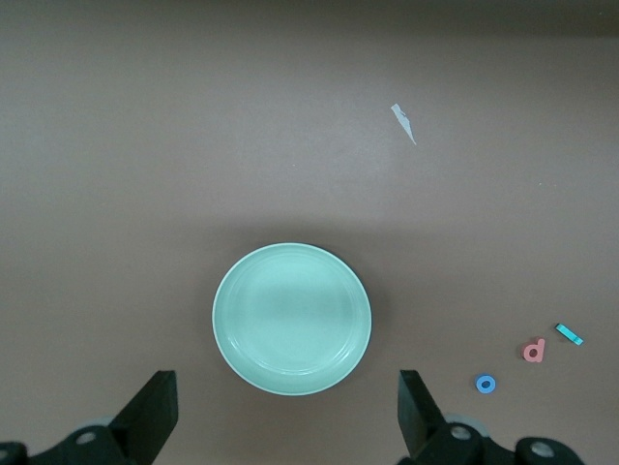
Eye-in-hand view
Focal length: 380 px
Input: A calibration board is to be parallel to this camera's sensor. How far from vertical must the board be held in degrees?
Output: 82
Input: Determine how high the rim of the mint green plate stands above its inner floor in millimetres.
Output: 22
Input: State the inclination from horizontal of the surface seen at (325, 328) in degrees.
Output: 2
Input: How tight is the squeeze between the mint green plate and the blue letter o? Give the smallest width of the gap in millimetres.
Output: 155
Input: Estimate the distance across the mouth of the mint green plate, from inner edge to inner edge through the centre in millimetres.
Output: 187
